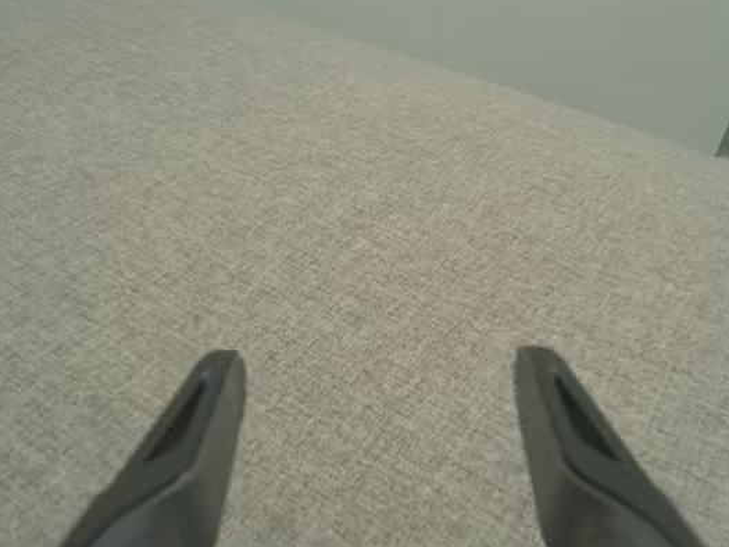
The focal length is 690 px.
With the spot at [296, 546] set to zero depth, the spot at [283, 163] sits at 4.3 inches.
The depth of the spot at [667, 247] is 8.6 inches.
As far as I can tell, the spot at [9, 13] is 13.2 inches from the camera.
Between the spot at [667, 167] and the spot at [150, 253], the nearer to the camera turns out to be the spot at [150, 253].
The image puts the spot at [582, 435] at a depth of 3.5 inches.
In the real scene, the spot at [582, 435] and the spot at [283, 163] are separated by 6.6 inches, point to point.
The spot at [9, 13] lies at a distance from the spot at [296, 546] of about 12.6 inches.
